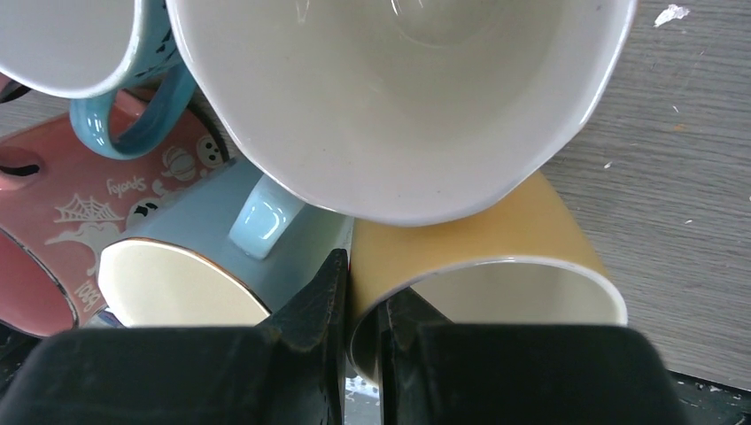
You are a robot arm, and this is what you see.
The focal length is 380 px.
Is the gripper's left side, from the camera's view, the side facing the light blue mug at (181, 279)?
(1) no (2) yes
(2) yes
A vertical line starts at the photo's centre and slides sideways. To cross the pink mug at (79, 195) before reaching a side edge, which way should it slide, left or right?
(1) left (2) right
(1) left
